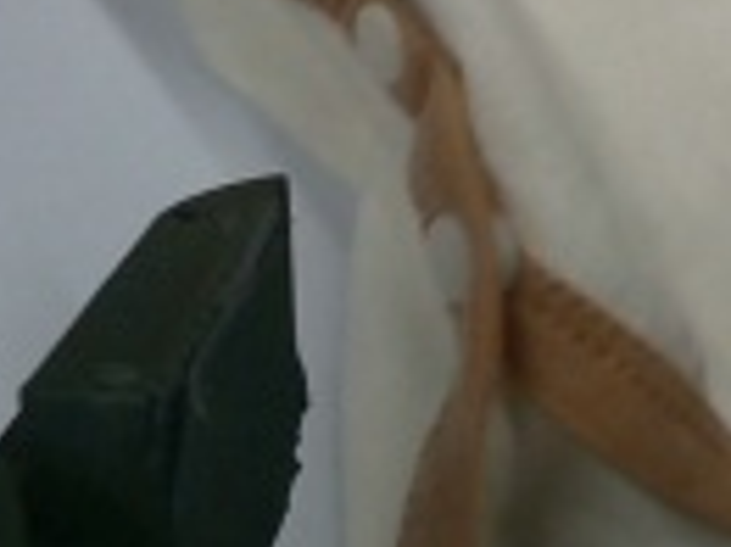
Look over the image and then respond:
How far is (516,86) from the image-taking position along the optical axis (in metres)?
0.134

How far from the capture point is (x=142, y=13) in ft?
0.510

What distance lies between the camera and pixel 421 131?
0.140 m

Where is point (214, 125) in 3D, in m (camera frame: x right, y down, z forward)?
(-0.018, -0.018, 0.151)

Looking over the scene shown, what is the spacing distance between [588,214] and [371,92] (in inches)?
1.23

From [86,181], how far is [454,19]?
0.049m

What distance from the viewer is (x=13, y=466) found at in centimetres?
7.0

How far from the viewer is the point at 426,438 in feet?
0.452

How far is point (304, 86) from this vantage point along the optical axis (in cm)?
15.1

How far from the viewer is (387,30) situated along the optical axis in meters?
0.139

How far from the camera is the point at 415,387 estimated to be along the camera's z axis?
0.141m

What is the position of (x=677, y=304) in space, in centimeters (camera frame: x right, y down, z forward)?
(3.7, 0.4, 14.0)

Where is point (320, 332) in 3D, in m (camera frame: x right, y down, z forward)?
(-0.005, 0.007, 0.144)

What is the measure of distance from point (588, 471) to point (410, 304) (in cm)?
2.8

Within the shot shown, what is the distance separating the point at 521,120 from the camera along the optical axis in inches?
5.34
